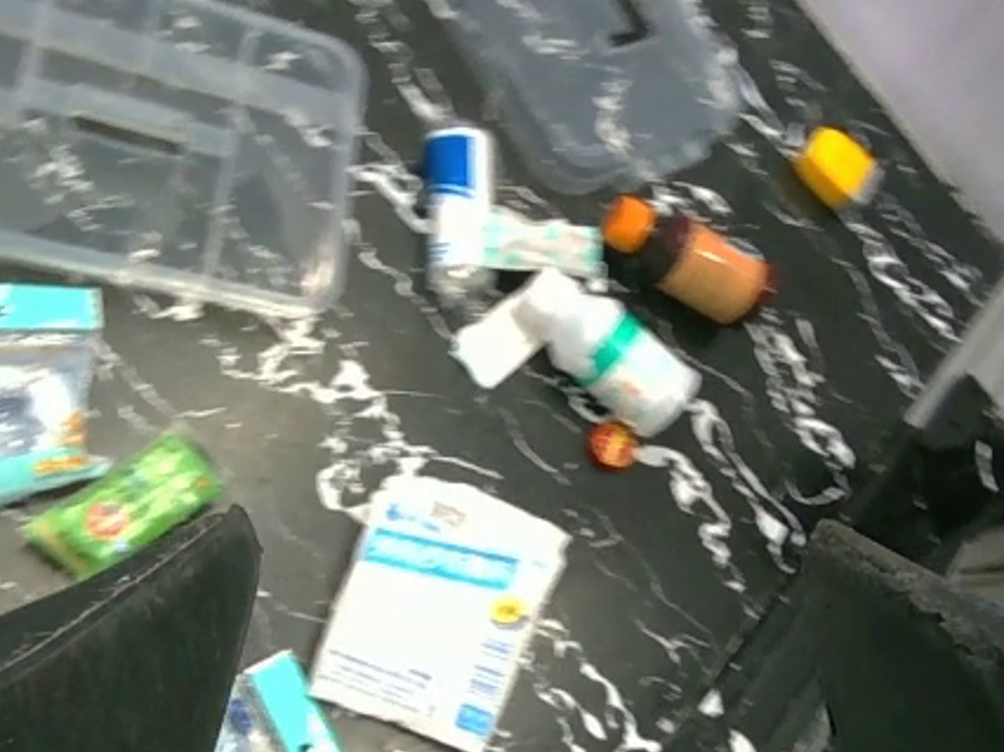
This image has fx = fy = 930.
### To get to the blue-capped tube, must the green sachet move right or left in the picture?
right

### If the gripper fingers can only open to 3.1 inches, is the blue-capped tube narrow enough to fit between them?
yep

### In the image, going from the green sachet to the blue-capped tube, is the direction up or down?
up

